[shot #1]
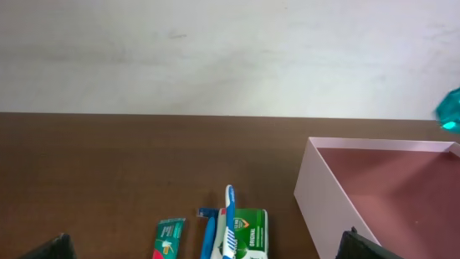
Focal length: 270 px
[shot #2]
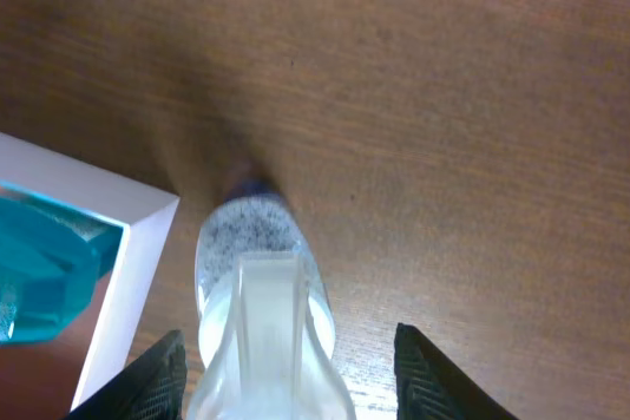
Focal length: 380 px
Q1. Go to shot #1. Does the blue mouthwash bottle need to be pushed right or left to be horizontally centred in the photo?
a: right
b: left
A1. b

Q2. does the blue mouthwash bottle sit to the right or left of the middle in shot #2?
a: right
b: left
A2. b

